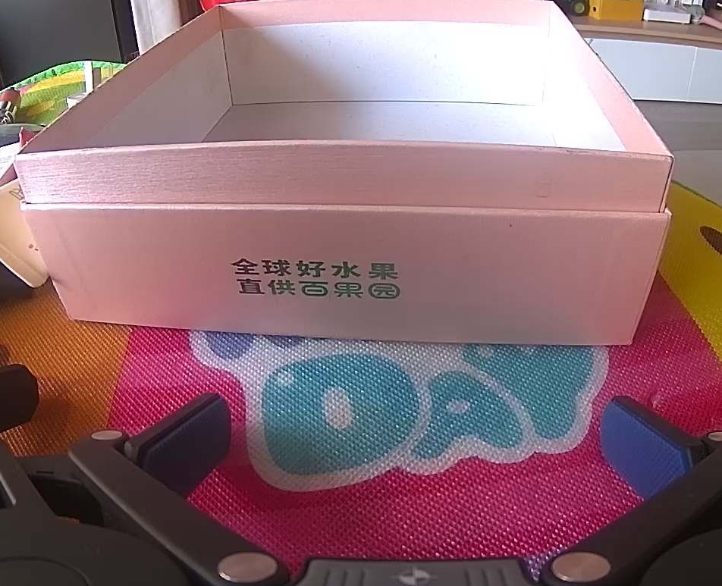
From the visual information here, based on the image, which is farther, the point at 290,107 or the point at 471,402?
the point at 290,107

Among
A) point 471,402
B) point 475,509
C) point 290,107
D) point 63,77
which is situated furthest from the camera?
point 63,77

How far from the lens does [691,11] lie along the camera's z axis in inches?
63.07

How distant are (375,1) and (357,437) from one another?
0.241 meters

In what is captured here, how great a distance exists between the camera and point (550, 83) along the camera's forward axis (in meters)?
0.285

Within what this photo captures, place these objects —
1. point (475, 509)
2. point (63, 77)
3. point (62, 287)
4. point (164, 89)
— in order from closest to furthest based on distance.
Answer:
point (475, 509), point (62, 287), point (164, 89), point (63, 77)

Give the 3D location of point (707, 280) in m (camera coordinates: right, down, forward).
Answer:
(0.137, -0.004, 0.195)

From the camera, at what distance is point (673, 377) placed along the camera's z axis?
15.7cm

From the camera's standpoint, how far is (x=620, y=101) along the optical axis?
0.159 meters

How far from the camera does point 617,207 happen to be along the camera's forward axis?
0.459 feet

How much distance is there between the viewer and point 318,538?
0.430 feet

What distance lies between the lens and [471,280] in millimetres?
160

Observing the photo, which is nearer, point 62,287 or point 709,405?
point 709,405

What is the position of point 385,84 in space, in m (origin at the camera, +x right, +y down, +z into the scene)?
(0.013, -0.121, 0.314)

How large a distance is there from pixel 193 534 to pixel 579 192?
0.122 metres

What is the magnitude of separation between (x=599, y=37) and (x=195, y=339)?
1726 mm

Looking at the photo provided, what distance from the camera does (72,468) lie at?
0.078 meters

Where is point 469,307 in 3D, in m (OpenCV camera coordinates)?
(0.032, 0.004, 0.167)

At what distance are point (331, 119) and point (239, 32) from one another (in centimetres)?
7.7

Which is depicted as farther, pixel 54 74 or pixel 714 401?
pixel 54 74

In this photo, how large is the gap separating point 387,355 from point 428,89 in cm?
19.6

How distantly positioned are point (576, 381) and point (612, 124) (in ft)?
0.287

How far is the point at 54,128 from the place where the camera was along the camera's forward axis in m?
0.156
